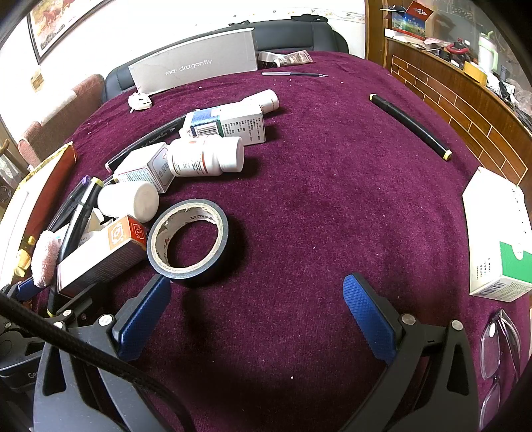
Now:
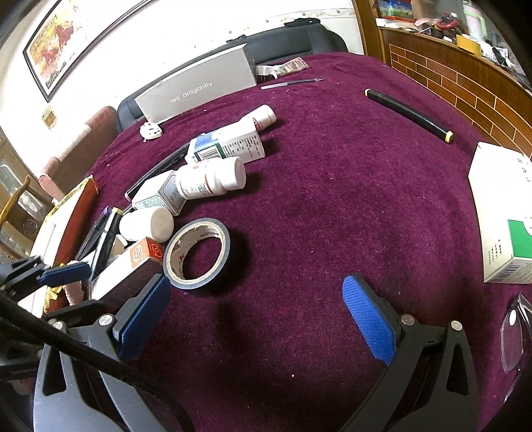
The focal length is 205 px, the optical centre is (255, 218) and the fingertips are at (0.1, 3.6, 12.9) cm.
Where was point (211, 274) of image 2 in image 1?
[205, 264]
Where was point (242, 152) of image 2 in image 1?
[242, 133]
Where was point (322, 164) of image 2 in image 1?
[325, 159]
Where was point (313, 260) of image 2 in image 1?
[315, 257]
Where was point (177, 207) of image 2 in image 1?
[164, 184]
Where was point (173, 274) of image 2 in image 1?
[158, 260]
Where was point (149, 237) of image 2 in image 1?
[131, 215]
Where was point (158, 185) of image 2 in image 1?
[147, 157]
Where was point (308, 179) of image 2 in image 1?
[310, 172]
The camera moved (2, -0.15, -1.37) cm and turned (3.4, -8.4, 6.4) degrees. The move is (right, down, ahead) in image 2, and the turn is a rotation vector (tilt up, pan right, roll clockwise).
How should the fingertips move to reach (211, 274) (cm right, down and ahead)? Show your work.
Match in image 1: (205, 264)
Lens distortion: small
Corrected for the turn = (205, 264) rotated by (-3.4, 8.4, -6.4) degrees = (241, 279)
Parallax in x = 241 - 211 = 30 px
Pixels from centre = 241 - 255 = -14 px
Depth = (focal length * move right - pixels from centre * move ahead) / parallax = (205 * 2 - (-14) * (-1.37)) / 30 = (410 - 19.18) / 30 = 390.82 / 30 = 13.0 cm
Right of the camera ≈ -2.9 cm
Down from the camera ≈ 3.7 cm
Offset = (right, down, depth) - fingertips = (-2.9, 3.7, 13.0) - (0.1, 3.6, 12.9) = (-3.0, 0.1, 0.1) cm
Would closing now pinch that exact spot? maybe
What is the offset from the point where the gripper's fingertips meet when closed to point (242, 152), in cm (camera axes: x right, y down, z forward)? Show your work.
Match in image 1: (242, 133)
Lens distortion: small
Corrected for the turn = (242, 133) rotated by (-3.4, 8.4, -6.4) degrees = (263, 147)
Parallax in x = 263 - 242 = 21 px
Pixels from centre = 263 - 255 = 8 px
Depth = (focal length * move right - pixels from centre * move ahead) / parallax = (205 * 2 - 8 * (-1.37)) / 21 = (410 - (-10.96)) / 21 = 420.96 / 21 = 20.0 cm
Right of the camera ≈ -1.3 cm
Down from the camera ≈ -6.7 cm
Offset = (right, down, depth) - fingertips = (-1.3, -6.7, 20.0) - (0.1, 3.6, 12.9) = (-1.4, -10.3, 7.1) cm
Would closing now pinch that exact spot? no
